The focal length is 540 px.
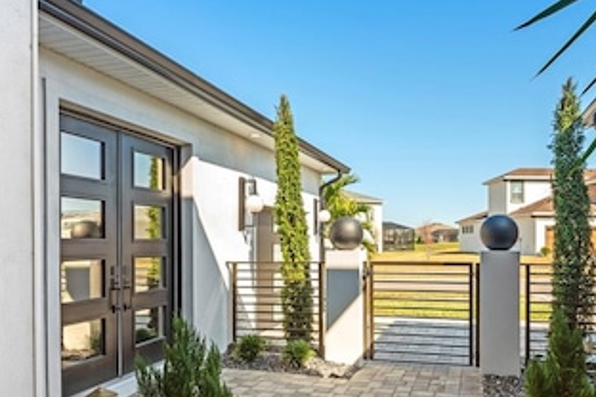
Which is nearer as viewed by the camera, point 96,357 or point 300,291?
point 96,357

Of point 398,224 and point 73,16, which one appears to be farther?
point 398,224

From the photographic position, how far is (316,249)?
13236 millimetres

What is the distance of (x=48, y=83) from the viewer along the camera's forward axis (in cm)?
485

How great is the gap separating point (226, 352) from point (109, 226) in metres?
2.86

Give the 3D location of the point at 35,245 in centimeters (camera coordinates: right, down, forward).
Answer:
(-136, 26, 293)

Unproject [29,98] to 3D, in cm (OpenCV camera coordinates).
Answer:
(-137, -50, 300)

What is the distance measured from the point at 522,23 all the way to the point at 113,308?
5.29 meters

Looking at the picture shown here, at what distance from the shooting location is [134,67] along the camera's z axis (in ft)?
17.7

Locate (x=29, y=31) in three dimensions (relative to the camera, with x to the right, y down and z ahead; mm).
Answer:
(-1369, -845, 3030)

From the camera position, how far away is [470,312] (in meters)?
6.82

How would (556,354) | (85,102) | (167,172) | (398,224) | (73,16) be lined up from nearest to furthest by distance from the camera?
(556,354)
(73,16)
(85,102)
(167,172)
(398,224)

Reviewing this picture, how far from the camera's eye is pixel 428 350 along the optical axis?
799 centimetres

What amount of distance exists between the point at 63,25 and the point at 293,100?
181 inches

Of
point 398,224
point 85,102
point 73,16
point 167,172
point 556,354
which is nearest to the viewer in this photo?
point 556,354

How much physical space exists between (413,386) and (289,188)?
3.76m

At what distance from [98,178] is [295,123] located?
150 inches

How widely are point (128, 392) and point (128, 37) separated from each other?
3482mm

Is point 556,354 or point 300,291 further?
point 300,291

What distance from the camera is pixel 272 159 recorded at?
10.5 metres

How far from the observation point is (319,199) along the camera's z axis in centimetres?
1409

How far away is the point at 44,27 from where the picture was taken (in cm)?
443

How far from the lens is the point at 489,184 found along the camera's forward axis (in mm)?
30752
